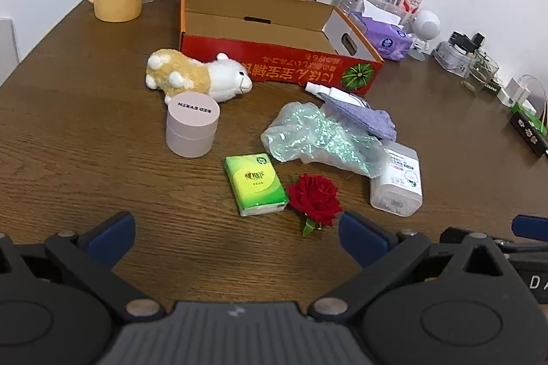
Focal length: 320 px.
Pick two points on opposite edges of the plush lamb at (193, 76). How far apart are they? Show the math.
Actual size ~ 13.5 cm
Edges: (145, 76), (248, 76)
Apparent size = 248 - 145 = 103 px
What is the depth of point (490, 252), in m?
0.07
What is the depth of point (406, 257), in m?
0.08
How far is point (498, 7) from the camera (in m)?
0.67
